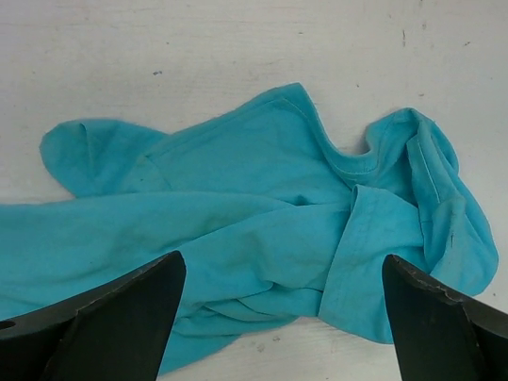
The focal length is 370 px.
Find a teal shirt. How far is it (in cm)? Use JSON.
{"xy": [284, 223], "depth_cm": 27.7}
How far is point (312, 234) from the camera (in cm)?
27.7
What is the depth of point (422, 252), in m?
0.286
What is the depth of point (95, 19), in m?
0.305
